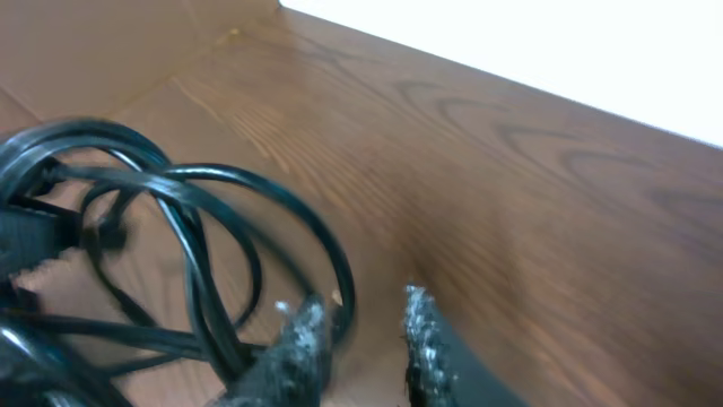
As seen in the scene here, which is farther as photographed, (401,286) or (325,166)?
(325,166)

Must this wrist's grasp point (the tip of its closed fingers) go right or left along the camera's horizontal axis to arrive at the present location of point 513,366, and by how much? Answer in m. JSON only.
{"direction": "right", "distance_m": 0.148}

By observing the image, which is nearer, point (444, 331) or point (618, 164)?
point (444, 331)

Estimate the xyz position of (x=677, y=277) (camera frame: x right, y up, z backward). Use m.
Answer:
(0.317, -0.075, -0.360)

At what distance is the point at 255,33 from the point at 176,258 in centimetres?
61.9

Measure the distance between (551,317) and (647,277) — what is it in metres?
0.106

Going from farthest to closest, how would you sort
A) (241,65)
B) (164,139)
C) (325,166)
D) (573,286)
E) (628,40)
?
(241,65), (164,139), (325,166), (628,40), (573,286)

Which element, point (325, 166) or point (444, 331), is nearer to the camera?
point (444, 331)

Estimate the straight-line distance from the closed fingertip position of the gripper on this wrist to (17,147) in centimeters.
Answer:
15.2

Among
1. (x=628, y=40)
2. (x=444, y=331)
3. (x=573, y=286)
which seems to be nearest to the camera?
(x=444, y=331)

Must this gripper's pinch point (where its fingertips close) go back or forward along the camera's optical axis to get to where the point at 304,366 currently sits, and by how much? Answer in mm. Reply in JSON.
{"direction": "back", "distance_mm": 32}

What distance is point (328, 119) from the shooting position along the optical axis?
632 mm

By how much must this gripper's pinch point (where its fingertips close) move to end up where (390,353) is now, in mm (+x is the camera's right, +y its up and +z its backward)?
(33, -123, -286)

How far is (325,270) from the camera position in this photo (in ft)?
1.496

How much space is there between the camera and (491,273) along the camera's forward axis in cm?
40.6

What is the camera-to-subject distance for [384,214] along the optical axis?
487mm

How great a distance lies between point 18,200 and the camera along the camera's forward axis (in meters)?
0.141

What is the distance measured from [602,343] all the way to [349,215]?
1.018 feet

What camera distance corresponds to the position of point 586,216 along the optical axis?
0.420 meters

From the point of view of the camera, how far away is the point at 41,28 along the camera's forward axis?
681 millimetres

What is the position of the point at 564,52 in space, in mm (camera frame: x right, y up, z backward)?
(280, 203, -494)

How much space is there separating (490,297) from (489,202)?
0.125 m

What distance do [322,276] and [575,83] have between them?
0.439 meters

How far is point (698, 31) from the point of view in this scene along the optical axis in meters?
0.380

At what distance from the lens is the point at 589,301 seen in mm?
366

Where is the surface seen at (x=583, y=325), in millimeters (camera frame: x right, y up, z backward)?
(220, -120, -355)

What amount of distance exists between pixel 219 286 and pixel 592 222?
0.461 metres
